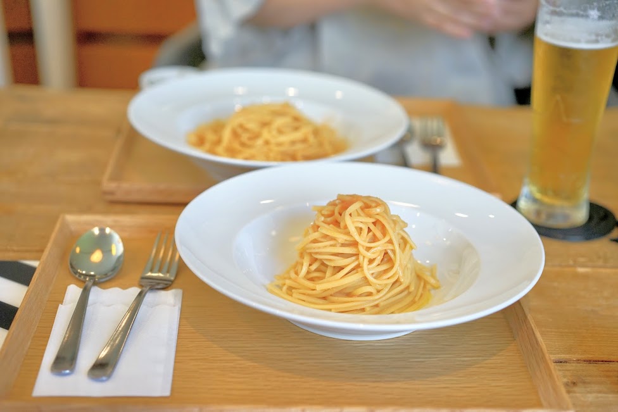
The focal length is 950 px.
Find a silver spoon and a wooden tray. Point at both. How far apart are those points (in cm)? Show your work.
Silver spoon: at (90, 270), depth ≈ 70.0 cm
Wooden tray: at (190, 181), depth ≈ 85.8 cm
Gap across the image ≈ 8.8 cm
Depth gap = 85.8 − 70.0 = 15.8 cm
Straight-line distance = √(gap across the image² + depth gap²) = √(8.8² + 15.8²) = 18.1 cm
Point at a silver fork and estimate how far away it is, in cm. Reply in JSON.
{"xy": [127, 321], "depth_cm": 64.2}
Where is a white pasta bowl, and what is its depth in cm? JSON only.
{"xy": [423, 200], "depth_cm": 74.8}
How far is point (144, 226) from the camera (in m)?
0.761
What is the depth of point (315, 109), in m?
1.006
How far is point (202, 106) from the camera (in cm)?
97.5
